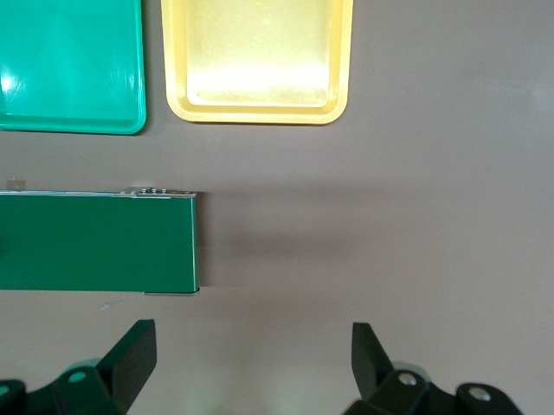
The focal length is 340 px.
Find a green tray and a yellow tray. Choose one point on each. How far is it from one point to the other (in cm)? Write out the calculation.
Green tray: pixel (69, 65), depth ≈ 49.9 cm
Yellow tray: pixel (260, 60), depth ≈ 50.2 cm
Offset in the image plane ≈ 28.7 cm
Depth offset = 50.2 - 49.9 = 0.3 cm
Total distance = √(offset in the image plane² + depth offset²) = √(28.7² + 0.3²) = 28.7 cm
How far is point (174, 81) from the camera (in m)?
0.49
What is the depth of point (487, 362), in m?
0.63
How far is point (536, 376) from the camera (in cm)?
64.2
